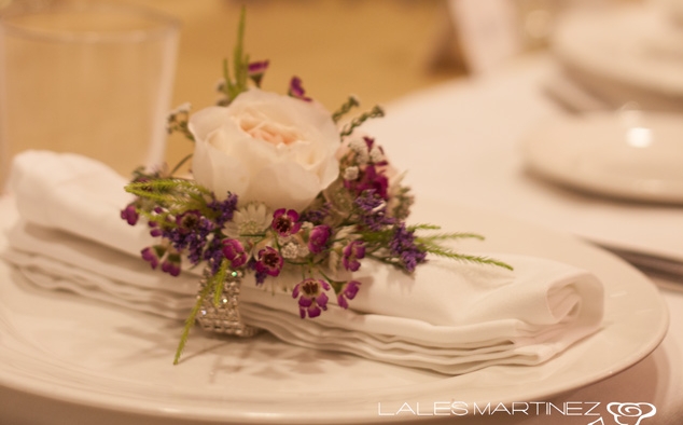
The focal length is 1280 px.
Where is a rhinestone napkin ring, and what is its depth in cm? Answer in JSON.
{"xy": [225, 309], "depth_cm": 54.2}
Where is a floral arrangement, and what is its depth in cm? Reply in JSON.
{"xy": [279, 196], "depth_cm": 53.8}
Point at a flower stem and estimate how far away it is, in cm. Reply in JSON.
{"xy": [191, 321], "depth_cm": 51.9}
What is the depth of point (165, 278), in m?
0.569
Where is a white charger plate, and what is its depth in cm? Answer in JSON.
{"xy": [612, 154], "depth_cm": 87.5}
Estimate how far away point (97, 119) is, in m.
0.793
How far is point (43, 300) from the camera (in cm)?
57.4
